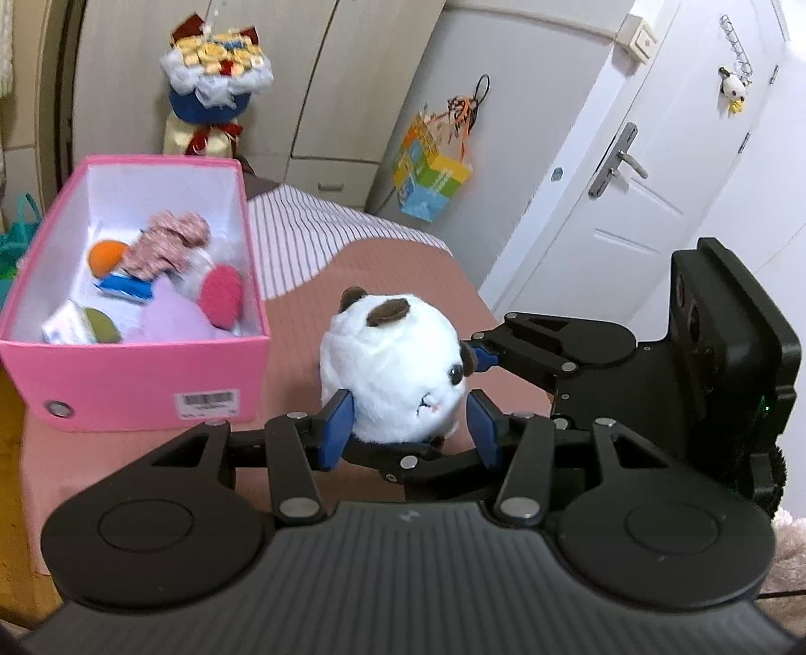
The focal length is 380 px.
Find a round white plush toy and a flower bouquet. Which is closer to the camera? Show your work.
Round white plush toy: at (398, 371), depth ≈ 14.9 cm
Flower bouquet: at (214, 86), depth ≈ 57.7 cm
Depths: 14.9 < 57.7
Closer: round white plush toy
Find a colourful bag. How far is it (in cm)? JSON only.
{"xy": [428, 177], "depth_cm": 88.7}
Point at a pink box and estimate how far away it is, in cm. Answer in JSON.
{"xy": [126, 381], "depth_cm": 19.1}
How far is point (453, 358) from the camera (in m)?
0.160
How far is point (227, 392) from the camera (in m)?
0.243
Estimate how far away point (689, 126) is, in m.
0.745
